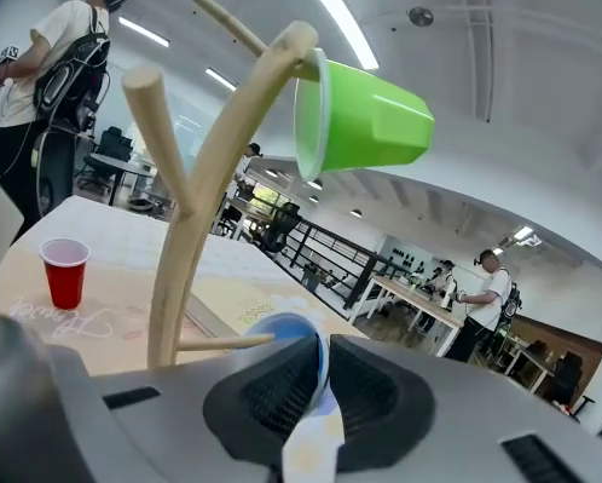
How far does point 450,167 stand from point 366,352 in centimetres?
299.0

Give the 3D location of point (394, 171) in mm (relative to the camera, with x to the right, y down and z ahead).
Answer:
(1431, -1104, 2514)

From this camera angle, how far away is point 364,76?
0.230 ft

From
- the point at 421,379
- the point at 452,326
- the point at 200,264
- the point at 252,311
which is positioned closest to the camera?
the point at 421,379

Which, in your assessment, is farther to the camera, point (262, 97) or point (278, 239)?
point (278, 239)

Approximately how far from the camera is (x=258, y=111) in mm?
80

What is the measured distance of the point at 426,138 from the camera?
0.09 metres

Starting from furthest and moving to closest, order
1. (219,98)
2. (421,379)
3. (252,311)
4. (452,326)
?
(219,98) > (452,326) > (252,311) > (421,379)

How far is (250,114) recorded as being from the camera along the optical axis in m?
0.08

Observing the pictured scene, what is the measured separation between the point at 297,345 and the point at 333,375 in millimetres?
29

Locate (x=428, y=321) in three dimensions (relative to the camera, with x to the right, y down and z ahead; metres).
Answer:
(2.370, 1.517, 2.785)

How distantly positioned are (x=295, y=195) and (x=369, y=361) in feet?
18.04

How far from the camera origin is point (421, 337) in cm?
266.1

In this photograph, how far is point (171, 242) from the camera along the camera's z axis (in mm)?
85

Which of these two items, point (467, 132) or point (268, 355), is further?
point (467, 132)

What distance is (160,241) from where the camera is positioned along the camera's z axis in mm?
483

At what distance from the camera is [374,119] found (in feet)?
0.24

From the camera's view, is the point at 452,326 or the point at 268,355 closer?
the point at 268,355

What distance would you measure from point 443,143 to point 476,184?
0.82m

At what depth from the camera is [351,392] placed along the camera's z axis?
0.243 feet

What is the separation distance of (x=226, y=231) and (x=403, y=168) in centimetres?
349.2

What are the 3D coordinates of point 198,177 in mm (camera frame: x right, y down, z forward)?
(-49, -30, 80)

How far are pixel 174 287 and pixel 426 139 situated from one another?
0.17 meters
